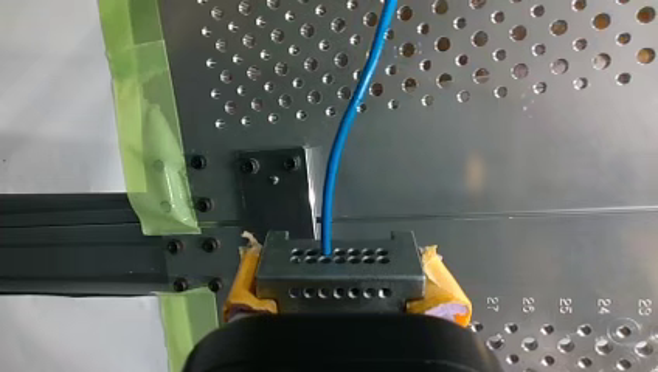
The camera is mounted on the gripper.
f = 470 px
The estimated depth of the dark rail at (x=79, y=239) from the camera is 38.3 centimeters.
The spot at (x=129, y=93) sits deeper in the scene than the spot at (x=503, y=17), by 7.9 centimeters.
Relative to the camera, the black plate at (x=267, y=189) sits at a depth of 31.1 centimeters.
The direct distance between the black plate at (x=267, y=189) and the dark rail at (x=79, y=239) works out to 18.2 centimeters.
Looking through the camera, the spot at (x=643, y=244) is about 25.4 centimeters away.
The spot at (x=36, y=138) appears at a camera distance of 37.0 centimeters.
